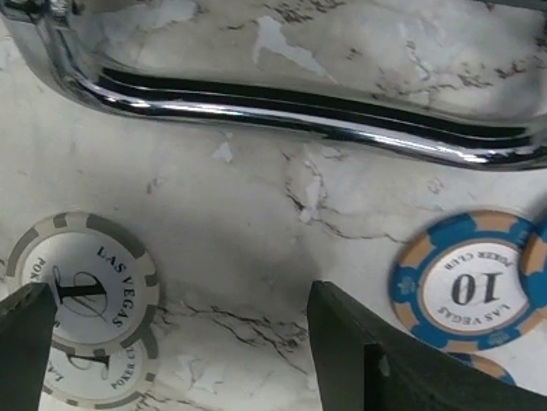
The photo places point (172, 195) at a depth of 0.14 m.
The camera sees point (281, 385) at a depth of 0.17 m.
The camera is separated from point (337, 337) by 0.12 m.
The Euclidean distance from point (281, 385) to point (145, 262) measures 0.05 m.
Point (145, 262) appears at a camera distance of 0.15 m.
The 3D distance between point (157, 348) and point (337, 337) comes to 0.06 m.
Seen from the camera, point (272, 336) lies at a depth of 0.16 m.
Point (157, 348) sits 0.16 m from the camera.
